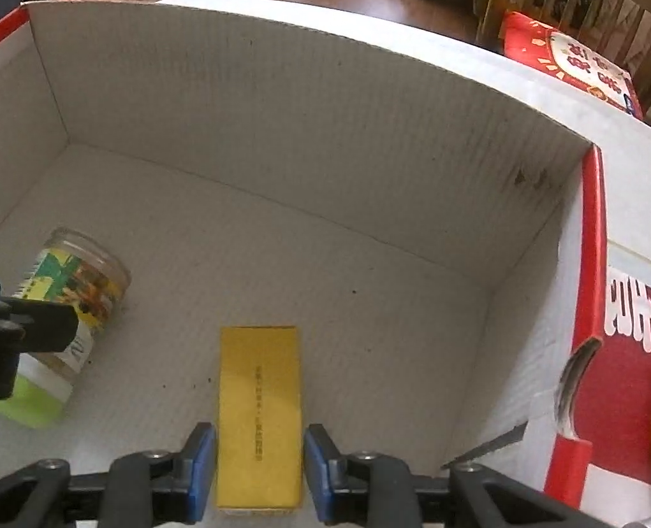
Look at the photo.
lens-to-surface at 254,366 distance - 16.4 centimeters
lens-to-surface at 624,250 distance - 27.4 centimeters
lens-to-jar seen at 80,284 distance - 16.9 centimeters
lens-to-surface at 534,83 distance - 36.4 centimeters
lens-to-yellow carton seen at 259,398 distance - 15.3 centimeters
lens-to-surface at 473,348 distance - 21.7 centimeters
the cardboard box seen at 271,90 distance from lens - 19.7 centimeters
